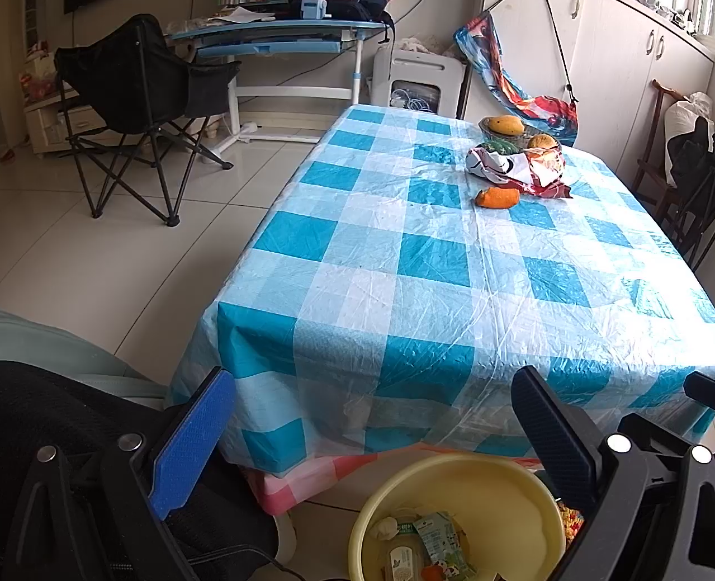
Point to a desk, then give the depth in inches. Format: JSON
Answer:
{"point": [272, 30], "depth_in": 36.5}
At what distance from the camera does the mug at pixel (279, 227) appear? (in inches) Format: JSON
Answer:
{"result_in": null}
Please compute the straight-line distance between point (450, 226) and point (111, 183). (in inches) Format: JSON
Answer:
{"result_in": 56.3}
Give a pixel on the blue-checked table, and its distance along the optical axis in inches. Format: JSON
Answer:
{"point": [429, 273], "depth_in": 9.8}
How far off is point (555, 106) from whoever took this picture? (in inches) Format: JSON
Answer:
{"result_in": 40.8}
